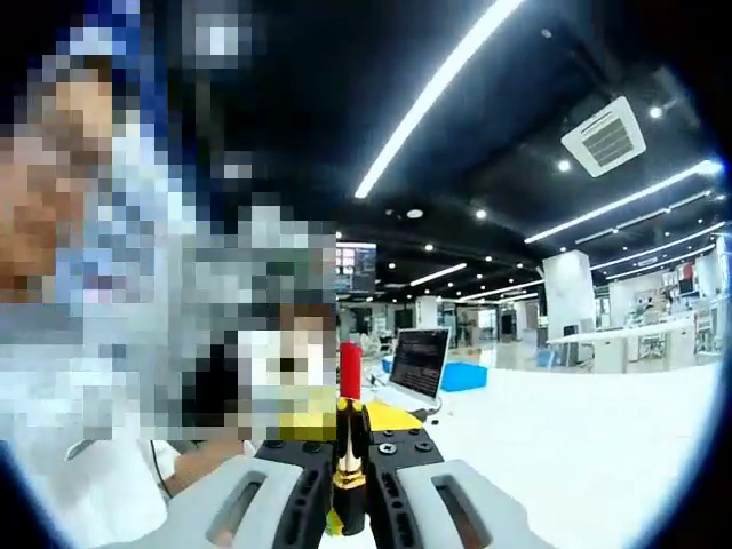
> Estimate the distance between the camera and point (x=426, y=168). Roughly is fine. Tell me briefly.
Depth: 250 centimetres.
> Guess how far point (x=413, y=206) is from the lens. Roughly is fine. Tell me briefly.
Its depth is about 327 centimetres.
> From the viewpoint of this shot, is point (x=455, y=280) under 1200 centimetres away?
yep
> Less than 500 centimetres from the camera: is that where point (x=464, y=151) is?
yep
> Does point (x=437, y=214) sit beyond the 200 centimetres mark from the camera?
yep
> Point (x=512, y=219) and point (x=379, y=87): which is further from the camera? Tell me briefly.
Point (x=512, y=219) is more distant.
